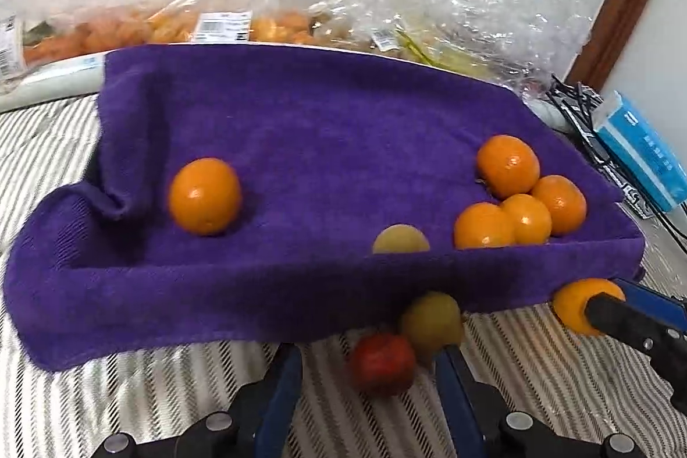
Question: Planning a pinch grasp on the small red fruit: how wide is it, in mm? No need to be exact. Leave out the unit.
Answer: 24

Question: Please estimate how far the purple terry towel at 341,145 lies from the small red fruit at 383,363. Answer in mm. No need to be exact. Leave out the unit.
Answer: 148

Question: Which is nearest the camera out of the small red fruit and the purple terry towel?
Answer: small red fruit

